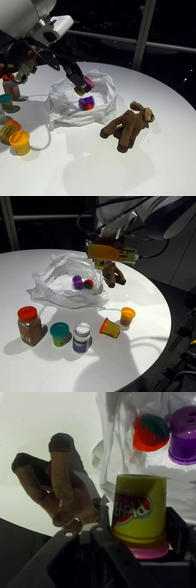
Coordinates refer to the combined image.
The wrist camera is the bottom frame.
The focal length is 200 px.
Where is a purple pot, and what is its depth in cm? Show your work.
Position in the image: (187, 447)
Opposite edges: (189, 465), (191, 406)
Apparent span = √((191 − 189)² + (465 − 406)²) = 59 px
Actual span ≈ 7.4 cm
Distance from the camera = focal length × actual span ÷ apparent span = 200 × 7.4 ÷ 59 = 25.1 cm
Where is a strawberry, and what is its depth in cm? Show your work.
Position in the image: (151, 434)
Opposite edges: (151, 451), (151, 414)
Apparent span = 451 − 414 = 37 px
Actual span ≈ 4.5 cm
Distance from the camera = focal length × actual span ÷ apparent span = 200 × 4.5 ÷ 37 = 24.3 cm
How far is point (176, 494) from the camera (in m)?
0.326
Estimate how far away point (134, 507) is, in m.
0.135
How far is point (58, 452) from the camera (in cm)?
27.2
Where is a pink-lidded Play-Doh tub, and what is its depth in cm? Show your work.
Position in the image: (139, 512)
Opposite edges: (112, 517), (165, 515)
Apparent span = √((165 − 112)² + (517 − 515)²) = 53 px
Actual span ≈ 3.8 cm
Distance from the camera = focal length × actual span ÷ apparent span = 200 × 3.8 ÷ 53 = 14.3 cm
